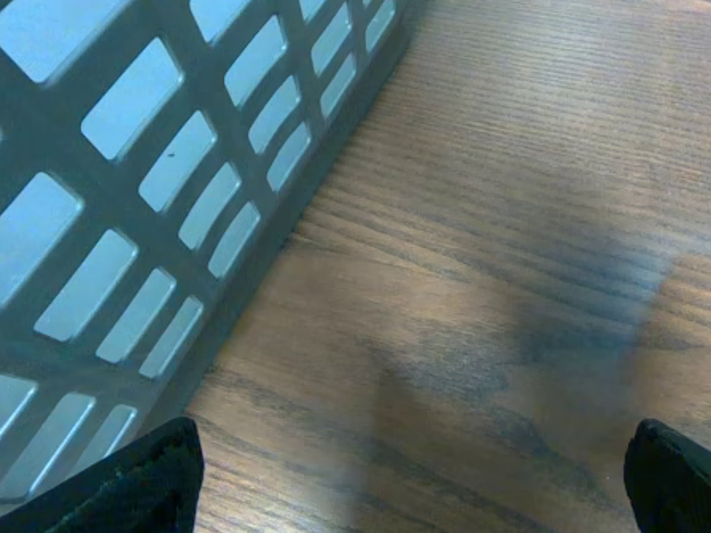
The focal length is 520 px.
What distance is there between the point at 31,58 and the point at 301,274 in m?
0.200

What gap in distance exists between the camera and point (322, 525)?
182 mm

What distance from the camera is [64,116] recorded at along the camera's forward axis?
0.103 meters

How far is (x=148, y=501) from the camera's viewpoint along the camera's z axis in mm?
84

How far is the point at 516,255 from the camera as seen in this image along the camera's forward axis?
0.209m

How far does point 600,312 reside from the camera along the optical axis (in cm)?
19.2

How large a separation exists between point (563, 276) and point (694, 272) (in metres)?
0.051

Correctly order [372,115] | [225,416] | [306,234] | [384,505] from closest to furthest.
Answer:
[384,505], [225,416], [306,234], [372,115]

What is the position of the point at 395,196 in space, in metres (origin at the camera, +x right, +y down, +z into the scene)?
(0.018, -0.032, 0.233)

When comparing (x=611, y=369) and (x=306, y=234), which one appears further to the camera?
(x=306, y=234)

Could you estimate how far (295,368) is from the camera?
0.683 ft

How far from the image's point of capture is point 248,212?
0.194 metres

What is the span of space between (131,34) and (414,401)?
14.6 centimetres

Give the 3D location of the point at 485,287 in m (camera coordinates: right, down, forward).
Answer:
(0.053, 0.008, 0.206)

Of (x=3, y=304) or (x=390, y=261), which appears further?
(x=390, y=261)

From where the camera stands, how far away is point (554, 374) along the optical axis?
0.611ft

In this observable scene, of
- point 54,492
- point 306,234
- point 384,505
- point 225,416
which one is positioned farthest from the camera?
point 306,234

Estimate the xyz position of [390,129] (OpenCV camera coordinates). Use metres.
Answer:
(0.017, -0.066, 0.250)

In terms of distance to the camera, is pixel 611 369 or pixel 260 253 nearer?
pixel 611 369

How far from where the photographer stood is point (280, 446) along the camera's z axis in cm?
19.7

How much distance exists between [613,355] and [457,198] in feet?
0.301

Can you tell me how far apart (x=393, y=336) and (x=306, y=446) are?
0.052 meters

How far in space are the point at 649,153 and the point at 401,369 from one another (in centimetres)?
14.5
